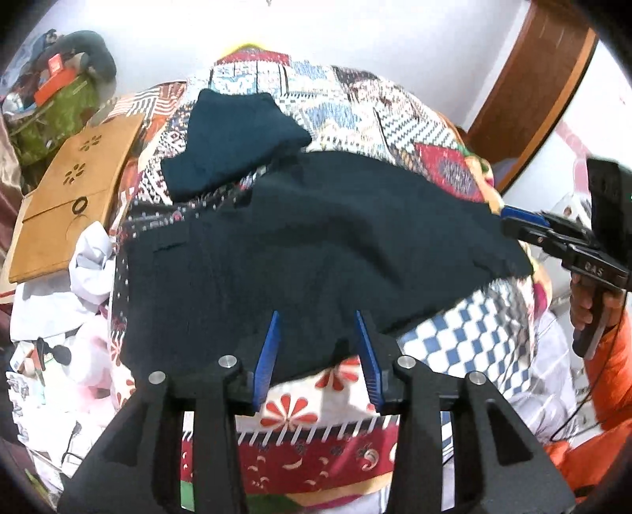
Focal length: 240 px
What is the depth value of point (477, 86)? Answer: roughly 147.9 centimeters
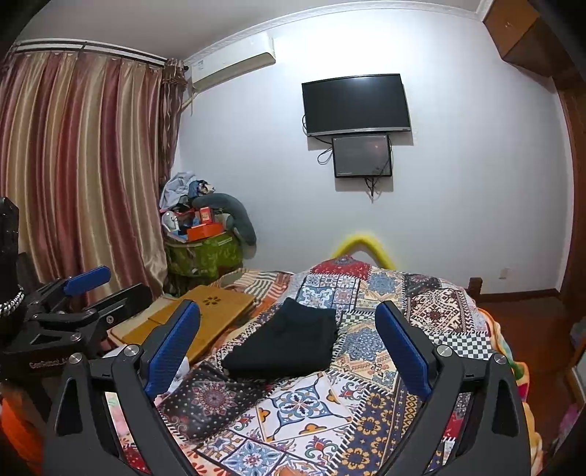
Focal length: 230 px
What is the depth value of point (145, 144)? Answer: roughly 152.1 centimeters
